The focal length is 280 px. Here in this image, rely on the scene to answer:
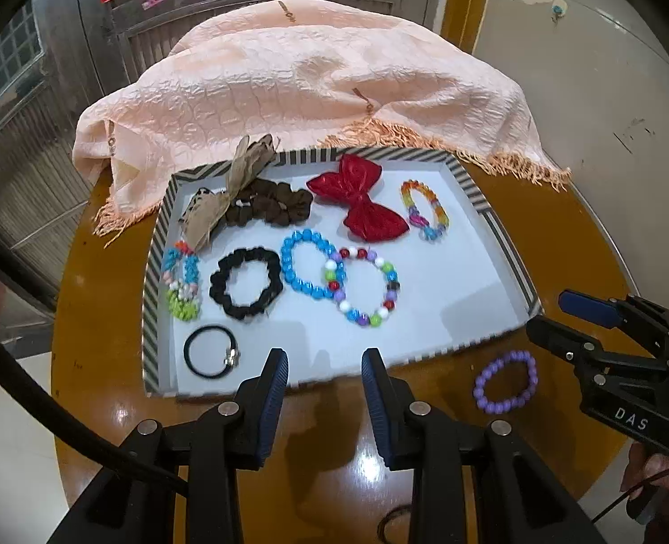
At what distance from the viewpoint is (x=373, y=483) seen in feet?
0.505

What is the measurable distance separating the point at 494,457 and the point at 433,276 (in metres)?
0.203

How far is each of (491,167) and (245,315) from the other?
399mm

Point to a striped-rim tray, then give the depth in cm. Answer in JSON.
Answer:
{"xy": [509, 258], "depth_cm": 23.5}

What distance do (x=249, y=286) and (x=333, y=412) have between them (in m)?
0.122

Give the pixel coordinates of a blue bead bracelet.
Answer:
[290, 273]

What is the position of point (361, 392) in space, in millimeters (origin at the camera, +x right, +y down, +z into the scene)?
(21, 89, 190)

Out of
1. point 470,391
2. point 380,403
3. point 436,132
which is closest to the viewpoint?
point 380,403

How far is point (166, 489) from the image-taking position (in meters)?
0.045

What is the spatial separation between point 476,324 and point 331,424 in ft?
0.499

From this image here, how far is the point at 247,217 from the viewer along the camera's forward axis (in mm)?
251

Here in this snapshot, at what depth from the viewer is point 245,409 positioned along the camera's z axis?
0.246 ft

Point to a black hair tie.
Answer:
(191,361)

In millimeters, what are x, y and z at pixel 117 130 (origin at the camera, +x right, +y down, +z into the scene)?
(-253, -173, 217)

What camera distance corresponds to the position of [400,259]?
0.250 metres

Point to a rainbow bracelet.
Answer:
(433,205)

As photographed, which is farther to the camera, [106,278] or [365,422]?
[106,278]

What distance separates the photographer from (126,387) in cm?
17.1

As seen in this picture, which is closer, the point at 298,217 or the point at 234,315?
the point at 234,315

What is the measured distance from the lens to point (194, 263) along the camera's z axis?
0.739 ft

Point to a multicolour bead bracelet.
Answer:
[388,298]

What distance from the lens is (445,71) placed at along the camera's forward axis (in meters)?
0.281

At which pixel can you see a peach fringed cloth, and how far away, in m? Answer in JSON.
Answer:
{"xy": [307, 88], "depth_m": 0.292}
